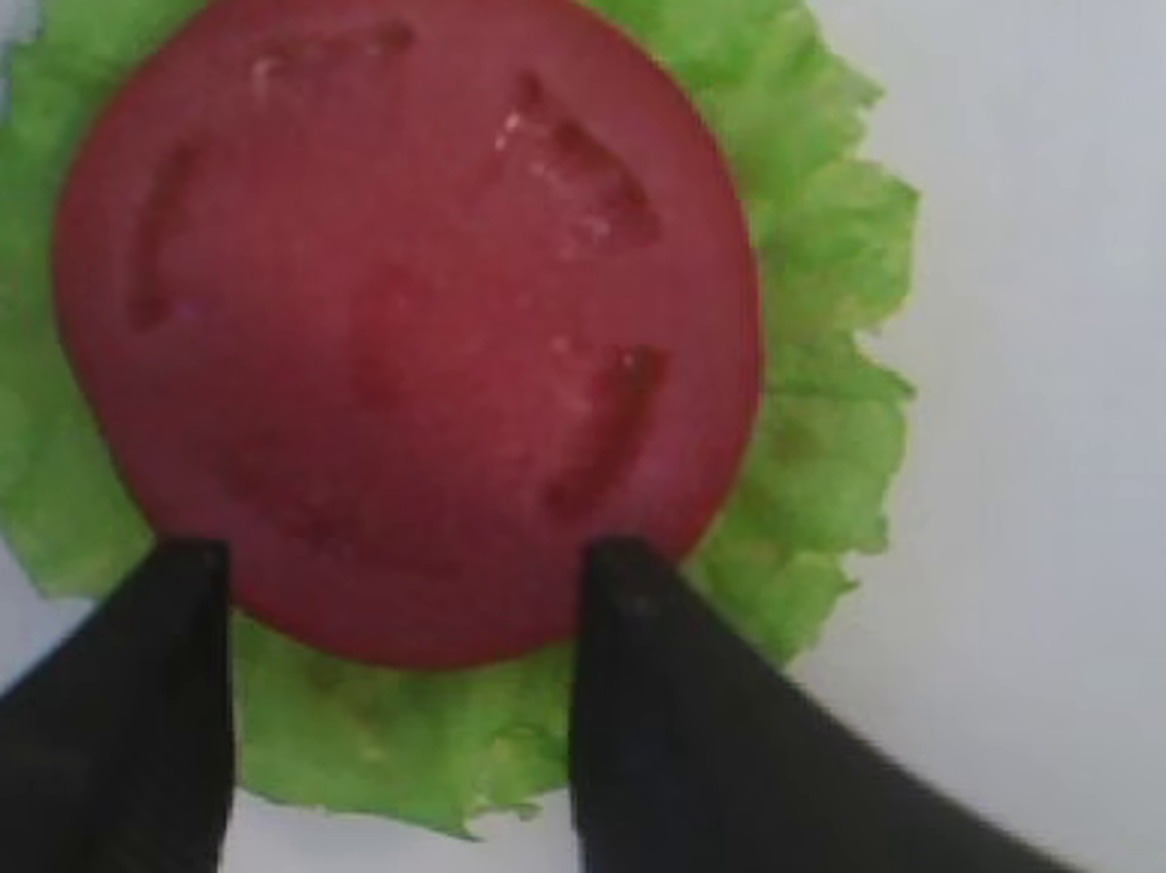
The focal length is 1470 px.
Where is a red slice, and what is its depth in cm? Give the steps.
Position in the image: (409, 309)
Endpoints: (136, 501), (691, 103)
Apparent size = √((691 - 136)² + (501 - 103)²) = 683 px
True size ≈ 8.1 cm
Distance = focal length × true size / apparent size = 1470 × 8.1 / 683 = 17.4 cm
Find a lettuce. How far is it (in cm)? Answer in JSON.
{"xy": [436, 753], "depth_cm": 18.3}
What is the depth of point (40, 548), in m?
0.20
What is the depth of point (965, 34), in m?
0.18
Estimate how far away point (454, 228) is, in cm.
16.4
